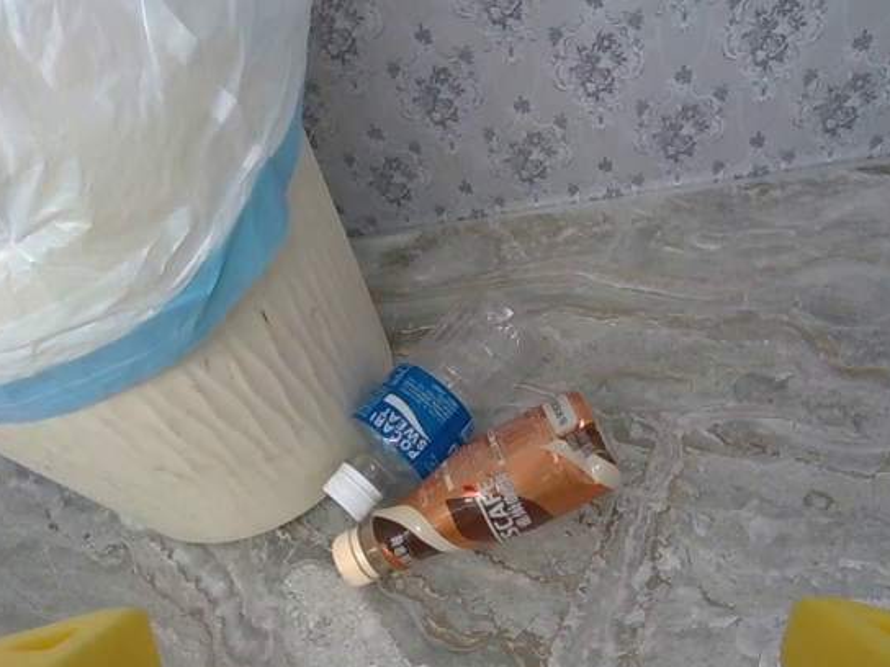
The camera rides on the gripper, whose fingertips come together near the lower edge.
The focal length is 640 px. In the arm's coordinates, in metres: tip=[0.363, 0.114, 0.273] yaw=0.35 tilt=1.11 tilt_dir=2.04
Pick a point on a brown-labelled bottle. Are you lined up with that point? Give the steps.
Brown-labelled bottle: at (486, 489)
Going straight down, the gripper lands: below the picture
Offset right in the picture ≈ -0.036 m
Offset up in the picture ≈ 0.135 m
Picture right, in the arm's axes = (cos(yaw), sin(yaw)) = (cos(0.35), sin(0.35)) = (0.939, 0.343)
Picture up, in the arm's axes = (-sin(yaw), cos(yaw)) = (-0.343, 0.939)
Move = offset right × picture right + offset up × picture up = -0.036 × (0.939, 0.343) + 0.135 × (-0.343, 0.939) = (-0.080, 0.114) m
Goal = tip + move = (0.363, 0.114) + (-0.080, 0.114) = (0.283, 0.228) m
Distance to move = √((-0.080)² + 0.114²) = 0.139 m
Lined up (within 0.02 m)? 0.139 ≥ 0.02, so no
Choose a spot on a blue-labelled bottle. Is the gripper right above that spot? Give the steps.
Blue-labelled bottle: at (411, 417)
Going straight down, the gripper lands: below the picture
Offset right in the picture ≈ -0.076 m
Offset up in the picture ≈ 0.181 m
Picture right, in the arm's axes = (cos(yaw), sin(yaw)) = (cos(0.35), sin(0.35)) = (0.939, 0.343)
Picture up, in the arm's axes = (-sin(yaw), cos(yaw)) = (-0.343, 0.939)
Move = offset right × picture right + offset up × picture up = -0.076 × (0.939, 0.343) + 0.181 × (-0.343, 0.939) = (-0.133, 0.144) m
Goal = tip + move = (0.363, 0.114) + (-0.133, 0.144) = (0.230, 0.258) m
Distance to move = √((-0.133)² + 0.144²) = 0.196 m
Lined up (within 0.02 m)? 0.196 ≥ 0.02, so no
